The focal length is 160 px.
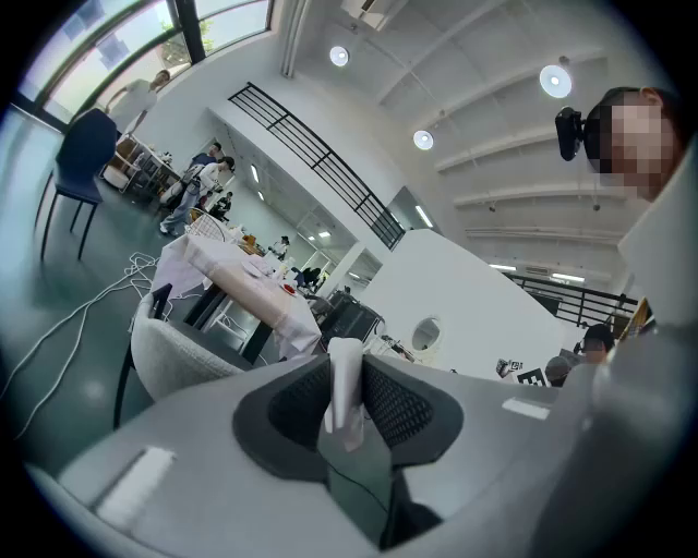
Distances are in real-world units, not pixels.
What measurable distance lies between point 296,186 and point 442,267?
12.458ft

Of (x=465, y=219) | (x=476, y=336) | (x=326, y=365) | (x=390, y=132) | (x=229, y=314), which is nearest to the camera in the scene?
(x=326, y=365)

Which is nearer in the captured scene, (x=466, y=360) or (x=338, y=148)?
(x=466, y=360)

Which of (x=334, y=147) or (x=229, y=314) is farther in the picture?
(x=334, y=147)

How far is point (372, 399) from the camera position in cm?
8.6

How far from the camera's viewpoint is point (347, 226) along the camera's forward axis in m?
3.962

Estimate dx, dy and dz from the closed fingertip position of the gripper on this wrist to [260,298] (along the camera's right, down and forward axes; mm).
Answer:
(-345, 32, 470)

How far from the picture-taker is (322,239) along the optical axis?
17.634 feet

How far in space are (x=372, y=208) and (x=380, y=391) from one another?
4.646 meters

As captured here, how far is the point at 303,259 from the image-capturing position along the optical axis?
5.609 metres

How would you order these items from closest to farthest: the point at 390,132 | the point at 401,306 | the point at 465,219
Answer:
the point at 401,306, the point at 390,132, the point at 465,219

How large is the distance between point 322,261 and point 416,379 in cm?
555.5

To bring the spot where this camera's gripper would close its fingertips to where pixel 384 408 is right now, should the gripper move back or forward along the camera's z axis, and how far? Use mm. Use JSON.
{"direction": "back", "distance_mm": 35}

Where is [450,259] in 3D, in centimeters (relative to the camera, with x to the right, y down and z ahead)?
(198.5, -30.5, 289.0)

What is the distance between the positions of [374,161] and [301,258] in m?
3.845

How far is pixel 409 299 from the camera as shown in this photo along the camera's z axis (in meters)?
3.015

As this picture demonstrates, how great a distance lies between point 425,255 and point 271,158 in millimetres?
4096

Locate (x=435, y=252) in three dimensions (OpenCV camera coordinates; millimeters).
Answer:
(1906, -512, 3342)

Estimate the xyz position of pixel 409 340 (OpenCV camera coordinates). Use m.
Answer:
(0.972, 1.041, 2.439)

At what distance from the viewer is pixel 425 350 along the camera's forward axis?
2149 mm

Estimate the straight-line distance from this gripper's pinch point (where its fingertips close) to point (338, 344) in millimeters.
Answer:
17

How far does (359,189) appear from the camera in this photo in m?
3.996

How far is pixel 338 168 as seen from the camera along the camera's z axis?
12.144 ft

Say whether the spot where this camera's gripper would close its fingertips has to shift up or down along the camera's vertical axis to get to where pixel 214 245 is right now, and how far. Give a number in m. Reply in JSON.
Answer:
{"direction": "up", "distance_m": 0.194}

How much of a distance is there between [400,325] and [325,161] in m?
4.075

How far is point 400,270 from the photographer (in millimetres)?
3756
